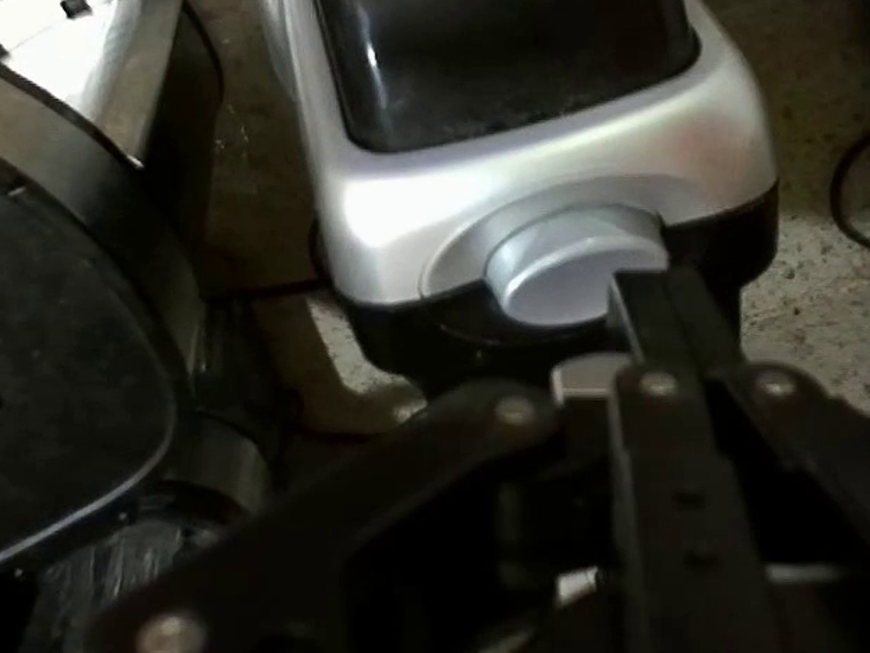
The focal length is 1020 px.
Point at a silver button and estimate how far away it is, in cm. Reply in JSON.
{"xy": [579, 265], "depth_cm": 21.9}
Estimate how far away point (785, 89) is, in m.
0.698
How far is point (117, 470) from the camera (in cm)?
35.2
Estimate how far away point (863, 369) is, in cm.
74.8
